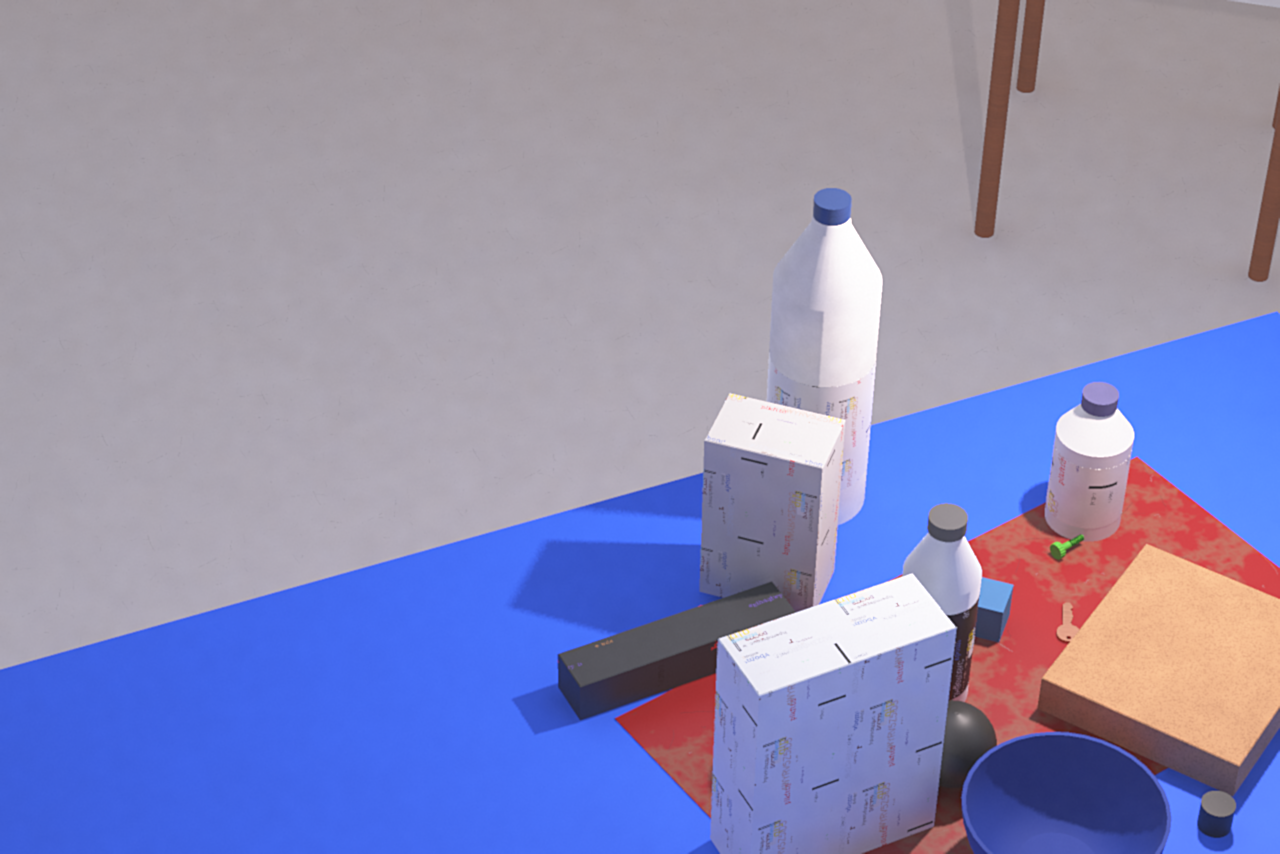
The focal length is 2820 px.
From this vantage point, how far off is point (637, 251)? (Unit: metres)
Answer:
It's roughly 3.9 m from the lens.
From where the camera stands, is the bottle seen at (1090, 466) or point (54, 43) closer?
Answer:
It looks like the bottle seen at (1090, 466) is nearer.
Work out how far the box seen at (832, 725) is from the camera's viewpoint. (Unit: metres)
Answer:
It's roughly 2.0 m from the lens.
What's the z-distance of the block seen at (993, 609) from the camera? (Unit: metres)
Answer:
That's 2.3 m.
Work out how far point (844, 583) is from the camera's viewpoint. (Unit: metres)
Answer:
Around 2.3 m.
Find the distance between the block seen at (993, 609) and the box seen at (832, 725). (Unit: metres)
Answer:
Estimated: 0.3 m.
